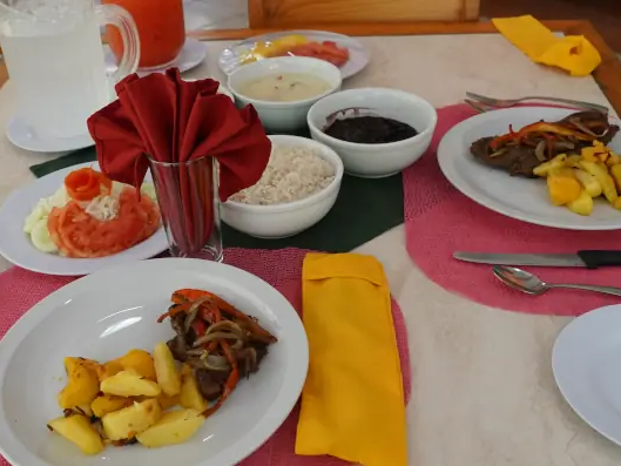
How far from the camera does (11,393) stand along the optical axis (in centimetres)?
59

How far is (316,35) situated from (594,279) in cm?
72

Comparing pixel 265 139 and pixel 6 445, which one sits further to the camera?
pixel 265 139

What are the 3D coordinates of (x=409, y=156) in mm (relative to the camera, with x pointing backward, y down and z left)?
(-880, -88, -113)

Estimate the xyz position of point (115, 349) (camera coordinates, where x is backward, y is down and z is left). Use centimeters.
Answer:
(-66, 10, 17)

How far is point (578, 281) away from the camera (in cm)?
74

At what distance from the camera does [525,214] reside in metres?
0.81

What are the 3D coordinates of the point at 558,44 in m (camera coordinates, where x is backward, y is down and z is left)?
(-1.21, -0.30, -0.39)

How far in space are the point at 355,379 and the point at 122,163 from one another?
0.95 ft

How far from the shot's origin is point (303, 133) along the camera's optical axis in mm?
1015

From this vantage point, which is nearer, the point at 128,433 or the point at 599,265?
the point at 128,433

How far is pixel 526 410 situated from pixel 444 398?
6 cm

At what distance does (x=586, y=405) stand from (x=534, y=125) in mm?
427

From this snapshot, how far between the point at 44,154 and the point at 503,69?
2.33 ft

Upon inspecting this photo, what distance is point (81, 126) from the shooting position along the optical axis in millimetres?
1016

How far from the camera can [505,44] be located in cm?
129

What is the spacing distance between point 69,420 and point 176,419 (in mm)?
82

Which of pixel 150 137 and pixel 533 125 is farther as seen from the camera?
pixel 533 125

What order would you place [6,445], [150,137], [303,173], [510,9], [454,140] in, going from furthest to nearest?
[510,9] > [454,140] > [303,173] > [150,137] > [6,445]

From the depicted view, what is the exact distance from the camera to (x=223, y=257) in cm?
78

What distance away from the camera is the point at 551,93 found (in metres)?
1.12

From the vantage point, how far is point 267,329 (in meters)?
0.64

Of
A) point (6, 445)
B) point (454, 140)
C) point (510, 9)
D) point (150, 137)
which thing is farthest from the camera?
point (510, 9)
